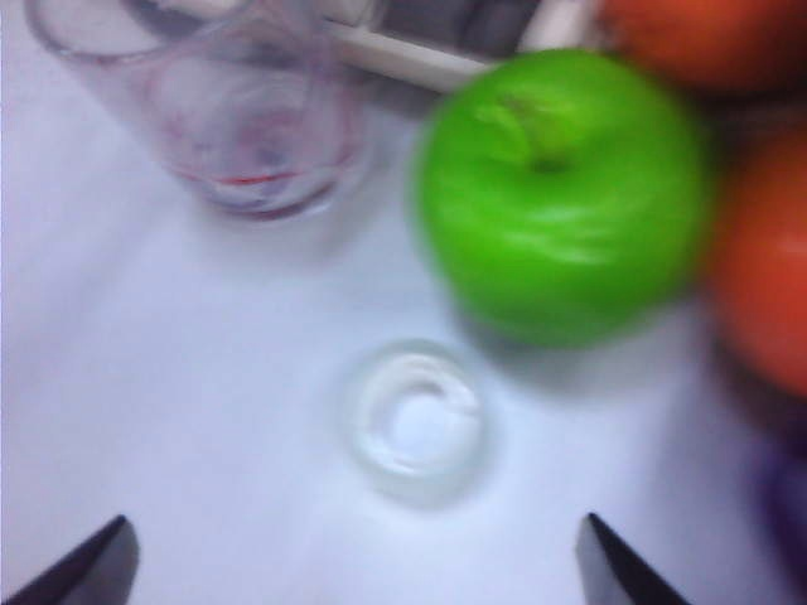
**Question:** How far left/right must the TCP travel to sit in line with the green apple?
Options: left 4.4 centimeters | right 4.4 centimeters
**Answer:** right 4.4 centimeters

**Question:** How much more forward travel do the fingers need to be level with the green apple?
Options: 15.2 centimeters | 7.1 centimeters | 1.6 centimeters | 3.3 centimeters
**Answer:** 7.1 centimeters

